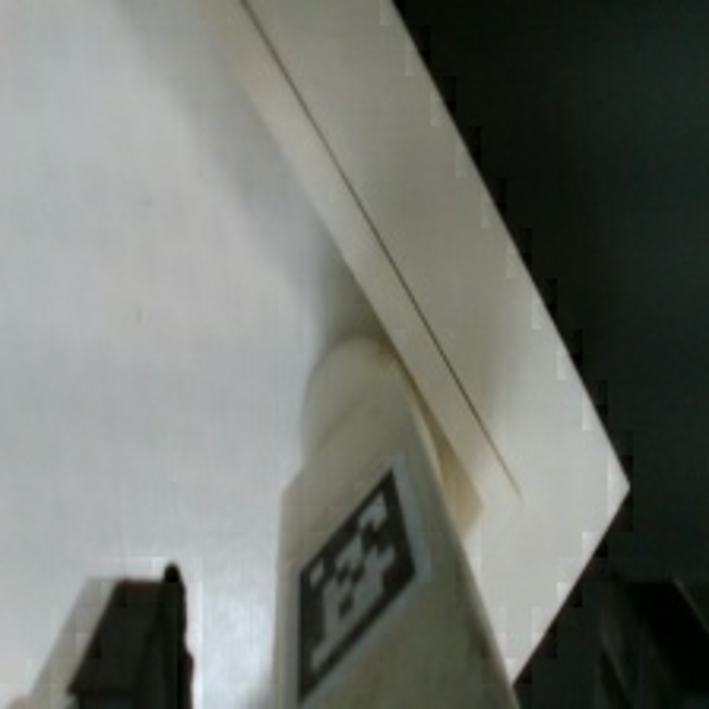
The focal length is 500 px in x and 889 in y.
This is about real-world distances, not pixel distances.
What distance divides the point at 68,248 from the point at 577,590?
158 mm

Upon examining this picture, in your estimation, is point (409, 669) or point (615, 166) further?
point (615, 166)

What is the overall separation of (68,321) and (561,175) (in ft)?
0.437

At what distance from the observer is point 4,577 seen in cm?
13.8

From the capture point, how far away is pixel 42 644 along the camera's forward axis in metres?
0.142

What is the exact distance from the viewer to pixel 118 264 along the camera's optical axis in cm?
12.8

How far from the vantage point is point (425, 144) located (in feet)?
0.346

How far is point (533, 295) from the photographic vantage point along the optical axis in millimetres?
114

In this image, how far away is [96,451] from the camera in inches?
5.31

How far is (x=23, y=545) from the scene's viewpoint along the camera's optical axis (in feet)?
0.449

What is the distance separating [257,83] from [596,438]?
0.091 metres

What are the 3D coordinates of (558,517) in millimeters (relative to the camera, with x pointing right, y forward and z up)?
(49, 123, -23)

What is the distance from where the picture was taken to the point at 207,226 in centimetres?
12.9

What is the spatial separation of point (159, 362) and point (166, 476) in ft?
0.061

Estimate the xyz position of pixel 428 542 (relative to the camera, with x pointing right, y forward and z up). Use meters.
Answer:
(0.011, 0.077, -0.017)

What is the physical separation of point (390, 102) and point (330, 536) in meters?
0.051

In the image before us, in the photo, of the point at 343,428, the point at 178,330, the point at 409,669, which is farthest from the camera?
the point at 178,330

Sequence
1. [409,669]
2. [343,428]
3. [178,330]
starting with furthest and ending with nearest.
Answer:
[178,330]
[343,428]
[409,669]

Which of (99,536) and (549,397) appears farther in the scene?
(99,536)

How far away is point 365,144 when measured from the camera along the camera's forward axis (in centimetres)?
10.4

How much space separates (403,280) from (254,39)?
0.041m

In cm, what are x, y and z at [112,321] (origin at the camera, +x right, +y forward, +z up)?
(-6.4, 13.0, 0.4)
